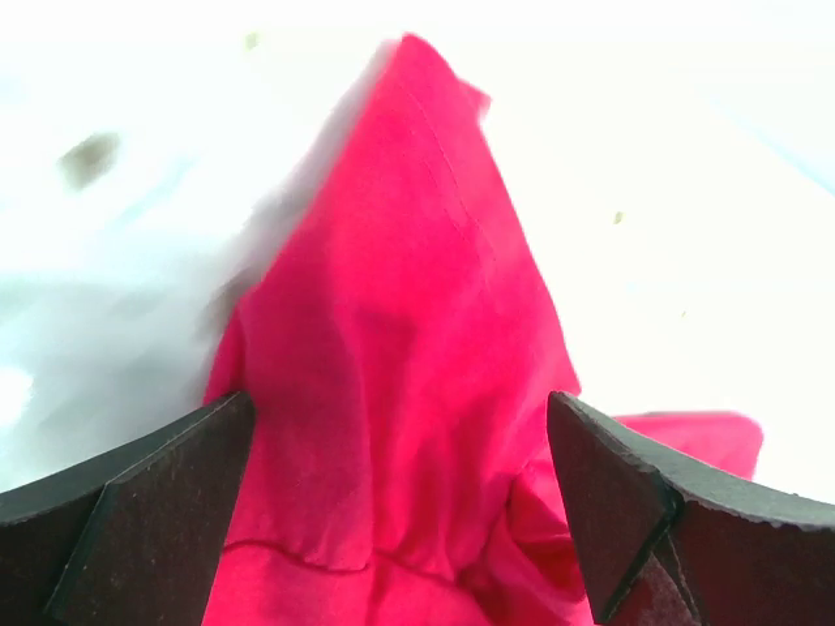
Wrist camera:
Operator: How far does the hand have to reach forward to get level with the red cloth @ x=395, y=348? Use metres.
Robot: 0.019
